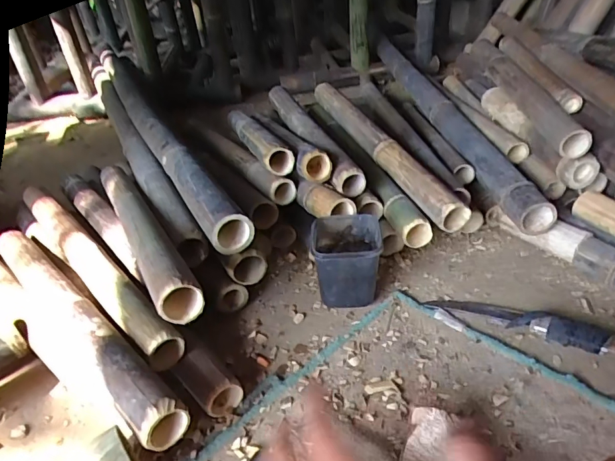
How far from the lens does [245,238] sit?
2.351 feet

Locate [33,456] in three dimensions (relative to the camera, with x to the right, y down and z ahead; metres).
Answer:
(-0.358, 0.296, 0.599)

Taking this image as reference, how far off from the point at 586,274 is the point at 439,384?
1.110ft

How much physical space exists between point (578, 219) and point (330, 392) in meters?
0.537

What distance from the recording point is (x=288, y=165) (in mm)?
843

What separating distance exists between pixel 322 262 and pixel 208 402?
25.7 centimetres

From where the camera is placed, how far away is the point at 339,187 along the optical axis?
830 millimetres

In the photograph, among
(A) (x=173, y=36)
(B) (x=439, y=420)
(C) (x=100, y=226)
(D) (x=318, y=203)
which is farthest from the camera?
(A) (x=173, y=36)

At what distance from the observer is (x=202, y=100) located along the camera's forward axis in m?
1.671

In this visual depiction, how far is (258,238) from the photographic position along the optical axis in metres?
0.878

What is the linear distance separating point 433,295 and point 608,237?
305 millimetres

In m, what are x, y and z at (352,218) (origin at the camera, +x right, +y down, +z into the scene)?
(0.075, -0.020, 0.772)

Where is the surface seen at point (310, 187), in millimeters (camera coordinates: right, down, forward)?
(5, -80, 855)

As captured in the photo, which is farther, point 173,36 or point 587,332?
point 173,36

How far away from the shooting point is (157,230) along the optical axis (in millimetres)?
728

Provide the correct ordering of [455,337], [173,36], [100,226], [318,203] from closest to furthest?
1. [455,337]
2. [318,203]
3. [100,226]
4. [173,36]

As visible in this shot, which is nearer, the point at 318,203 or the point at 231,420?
the point at 231,420

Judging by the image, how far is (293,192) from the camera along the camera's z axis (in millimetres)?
879

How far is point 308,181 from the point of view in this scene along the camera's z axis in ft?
2.760

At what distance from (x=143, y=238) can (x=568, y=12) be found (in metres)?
1.522

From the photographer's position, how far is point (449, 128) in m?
1.033

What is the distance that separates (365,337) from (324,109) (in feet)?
2.277

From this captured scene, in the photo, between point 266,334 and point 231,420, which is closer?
point 231,420
